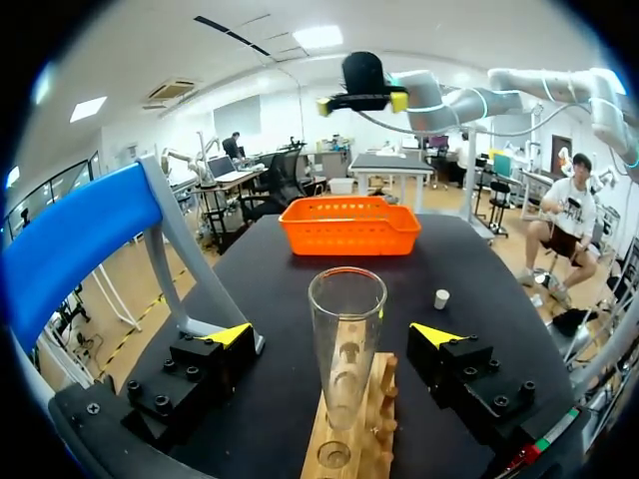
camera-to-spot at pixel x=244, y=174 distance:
6.4ft.
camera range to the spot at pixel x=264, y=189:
9.9ft.
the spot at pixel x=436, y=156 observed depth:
12.6ft.
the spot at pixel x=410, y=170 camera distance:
4.9ft.
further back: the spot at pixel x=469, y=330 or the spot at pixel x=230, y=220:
The spot at pixel x=230, y=220.
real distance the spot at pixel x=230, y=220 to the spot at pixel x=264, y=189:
2.9ft.
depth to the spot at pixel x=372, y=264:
1.4ft.
